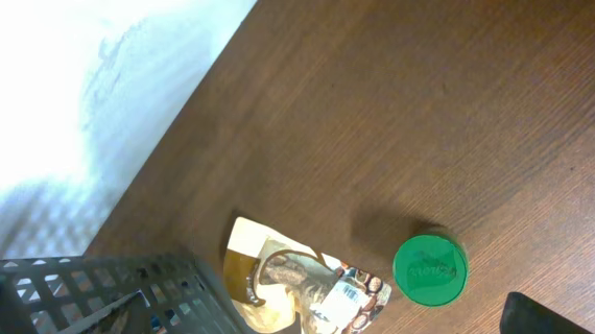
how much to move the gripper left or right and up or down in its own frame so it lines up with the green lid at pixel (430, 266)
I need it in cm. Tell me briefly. You'd move 9.1 cm right and 12.1 cm down.
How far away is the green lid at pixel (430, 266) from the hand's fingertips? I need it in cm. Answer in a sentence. The fingertips are 23.3 cm from the green lid at pixel (430, 266).
